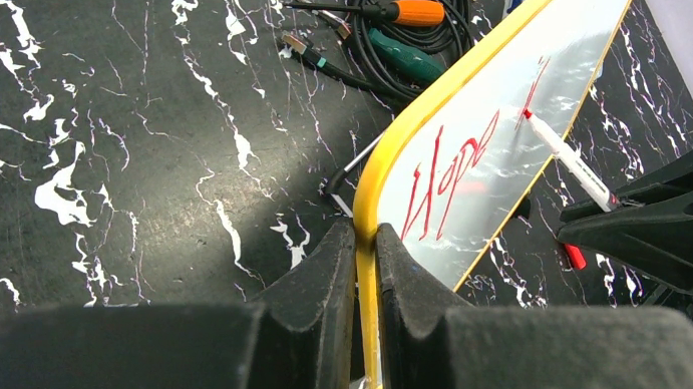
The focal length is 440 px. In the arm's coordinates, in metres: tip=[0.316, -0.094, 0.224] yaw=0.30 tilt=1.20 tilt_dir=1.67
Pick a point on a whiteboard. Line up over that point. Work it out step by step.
Whiteboard: at (459, 156)
Going straight down, the gripper lands at: (238, 265)
Gap right in the image: about 0.044 m
Gap up in the image: about 0.033 m
Image right, in the arm's axes = (cos(yaw), sin(yaw)) = (cos(0.30), sin(0.30)) = (0.955, 0.296)
Image up, in the arm's axes = (-sin(yaw), cos(yaw)) = (-0.296, 0.955)
Move = gap right * image right + gap up * image up = 0.044 * (0.955, 0.296) + 0.033 * (-0.296, 0.955) = (0.032, 0.045) m
New position = tip + move = (0.316, -0.094) + (0.032, 0.045) = (0.348, -0.049) m
Length of the move = sqrt(0.032^2 + 0.045^2) = 0.055 m
Lined up before moving (within 0.02 m)? 0.055 >= 0.02, so no
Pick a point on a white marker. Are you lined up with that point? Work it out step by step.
White marker: at (593, 185)
Going straight down, the gripper lands at: (238, 265)
Gap right in the image: about 0.167 m
Gap up in the image: about 0.042 m
Image right, in the arm's axes = (cos(yaw), sin(yaw)) = (cos(0.30), sin(0.30)) = (0.955, 0.296)
Image up, in the arm's axes = (-sin(yaw), cos(yaw)) = (-0.296, 0.955)
Move = gap right * image right + gap up * image up = 0.167 * (0.955, 0.296) + 0.042 * (-0.296, 0.955) = (0.147, 0.090) m
New position = tip + move = (0.316, -0.094) + (0.147, 0.090) = (0.463, -0.004) m
Length of the move = sqrt(0.147^2 + 0.090^2) = 0.172 m
Lined up (within 0.02 m)? 0.172 >= 0.02, so no
